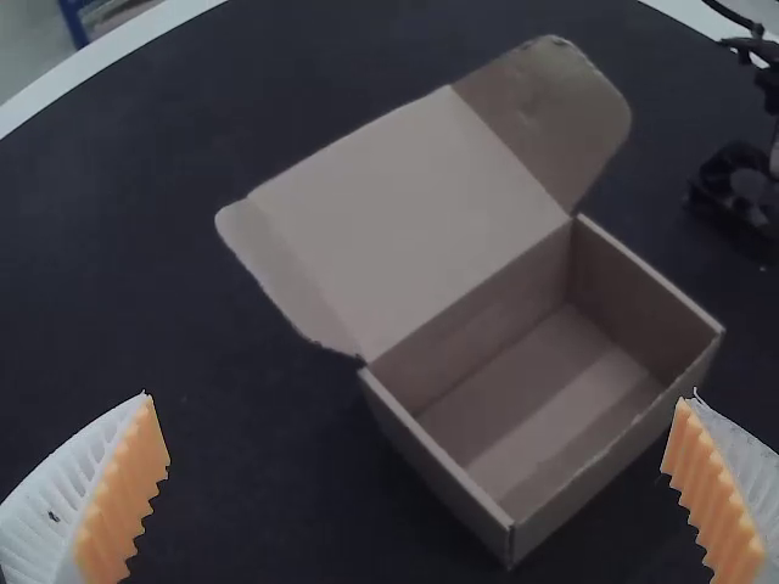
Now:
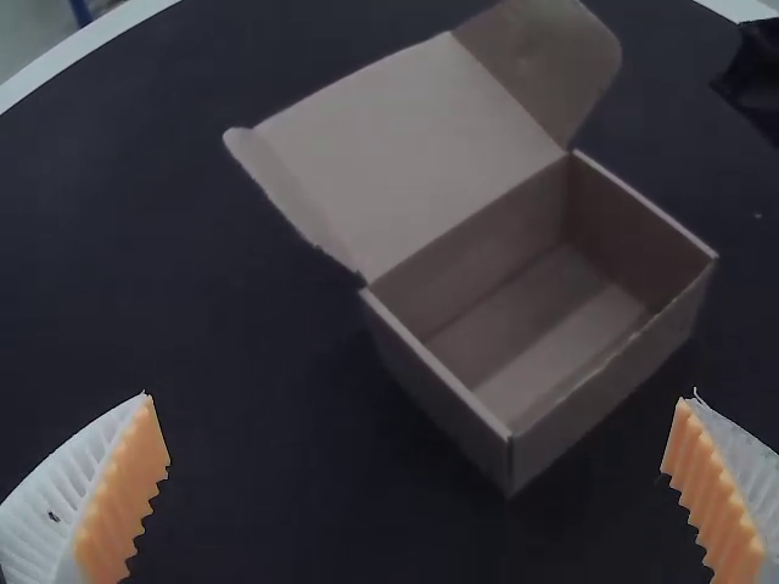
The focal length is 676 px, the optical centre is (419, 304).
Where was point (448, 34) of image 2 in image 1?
[449, 89]
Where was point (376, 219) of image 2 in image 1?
[375, 295]
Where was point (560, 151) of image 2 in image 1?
[565, 216]
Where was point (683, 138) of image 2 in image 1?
[689, 185]
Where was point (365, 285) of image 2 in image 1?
[365, 365]
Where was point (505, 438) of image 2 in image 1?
[507, 527]
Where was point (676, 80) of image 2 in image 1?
[682, 122]
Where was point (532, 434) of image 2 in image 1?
[533, 520]
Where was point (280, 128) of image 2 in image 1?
[275, 196]
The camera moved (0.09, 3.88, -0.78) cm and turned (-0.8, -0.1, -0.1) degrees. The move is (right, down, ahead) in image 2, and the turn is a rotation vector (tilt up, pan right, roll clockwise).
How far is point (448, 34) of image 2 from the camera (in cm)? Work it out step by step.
Same point in image 1: (449, 89)
Lens distortion: too large to triangulate
Estimated depth ≈ 44.4 cm
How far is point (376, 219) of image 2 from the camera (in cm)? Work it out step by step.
Same point in image 1: (375, 295)
Lens distortion: small
Corrected for the turn = (375, 295) rotated by (0.8, 0.1, 0.1) degrees = (376, 285)
Disparity in y = 285 - 219 = 66 px
Pixels from centre = 285 - 304 = -19 px
Depth = (focal length * move down - pixels from centre * move ahead) / disparity = (676 * 3.88 - (-19) * (-0.78)) / 66 = (2622.88 - 14.82) / 66 = 2608.06 / 66 = 39.5 cm
